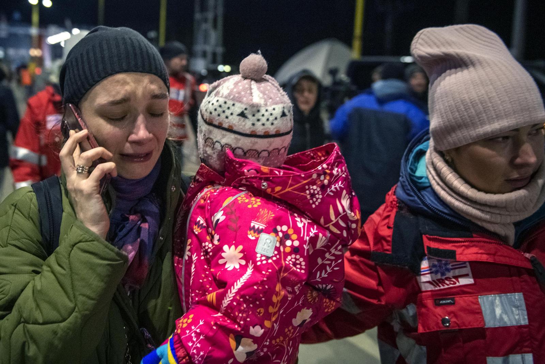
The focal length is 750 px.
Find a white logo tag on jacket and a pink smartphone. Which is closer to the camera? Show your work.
White logo tag on jacket: pixel (444, 274), depth ≈ 140.3 cm
Pink smartphone: pixel (87, 144), depth ≈ 124.5 cm
Comparison: 124.5 < 140.3
Closer: pink smartphone
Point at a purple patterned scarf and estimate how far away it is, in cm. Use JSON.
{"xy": [135, 224], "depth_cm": 128.2}
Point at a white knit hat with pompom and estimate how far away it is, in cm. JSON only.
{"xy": [245, 118], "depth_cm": 128.3}
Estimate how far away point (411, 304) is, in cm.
143.3
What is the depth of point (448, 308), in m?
1.39
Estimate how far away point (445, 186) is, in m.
1.43
